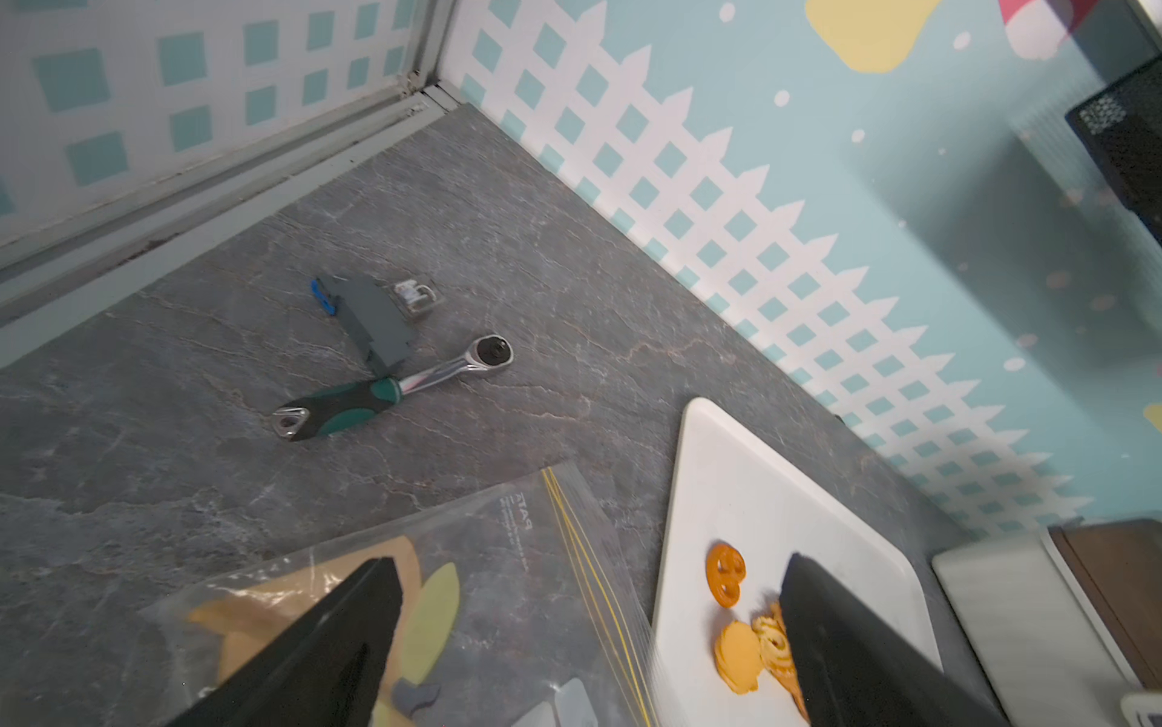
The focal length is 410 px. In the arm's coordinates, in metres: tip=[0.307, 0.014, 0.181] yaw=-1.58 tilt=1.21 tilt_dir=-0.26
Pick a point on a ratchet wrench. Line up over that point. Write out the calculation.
Ratchet wrench: pixel (376, 394)
Spot straight below the gripper: (407, 640)
Offset right in the picture ≈ -0.050 m
Offset up in the picture ≈ 0.111 m
Picture right, in the arm's axes = (cos(yaw), sin(yaw)) = (cos(-1.58), sin(-1.58)) = (-0.009, -1.000)
Picture up, in the arm's axes = (-sin(yaw), cos(yaw)) = (1.000, -0.009)
Move = offset right × picture right + offset up × picture up = -0.050 × (-0.009, -1.000) + 0.111 × (1.000, -0.009) = (0.111, 0.049) m
Target = tip + move = (0.307, 0.014) + (0.111, 0.049) = (0.418, 0.063) m
Length of the move = √(0.111² + 0.049²) = 0.121 m
Lined up to begin with (within 0.02 m)? 0.121 ≥ 0.02, so no
